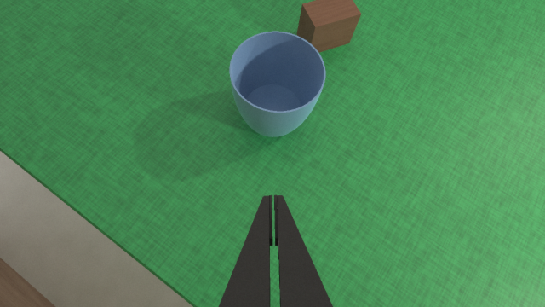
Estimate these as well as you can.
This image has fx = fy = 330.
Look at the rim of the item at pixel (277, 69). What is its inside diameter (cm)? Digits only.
7.0
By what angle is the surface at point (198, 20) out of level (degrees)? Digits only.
0
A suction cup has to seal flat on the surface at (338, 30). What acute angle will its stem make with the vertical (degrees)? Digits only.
90
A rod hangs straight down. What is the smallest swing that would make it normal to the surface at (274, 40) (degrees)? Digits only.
89
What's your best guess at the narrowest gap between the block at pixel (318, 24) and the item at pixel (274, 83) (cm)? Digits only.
3.8
